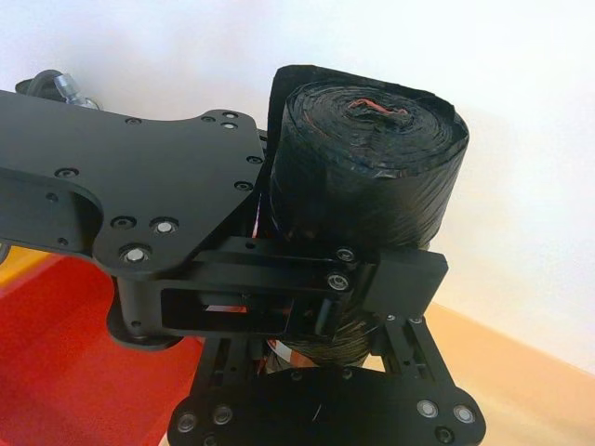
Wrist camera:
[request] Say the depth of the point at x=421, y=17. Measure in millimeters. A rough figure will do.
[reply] approx. 221 millimeters
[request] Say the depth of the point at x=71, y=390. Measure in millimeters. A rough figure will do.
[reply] approx. 295 millimeters
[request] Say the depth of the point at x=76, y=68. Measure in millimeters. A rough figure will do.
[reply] approx. 390 millimeters
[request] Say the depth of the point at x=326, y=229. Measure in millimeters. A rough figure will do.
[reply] approx. 96 millimeters
